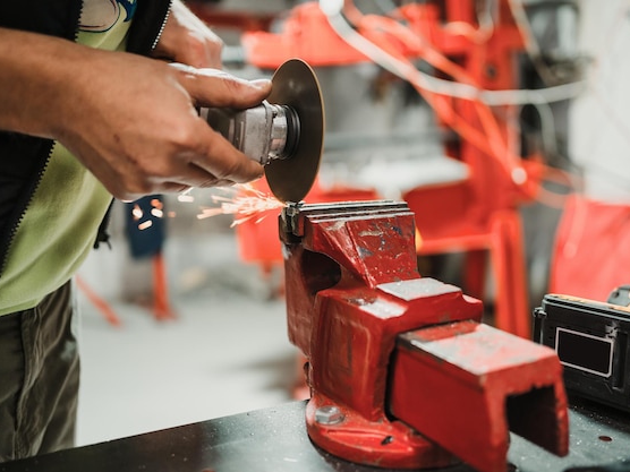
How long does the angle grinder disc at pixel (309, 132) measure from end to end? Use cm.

12.4 cm

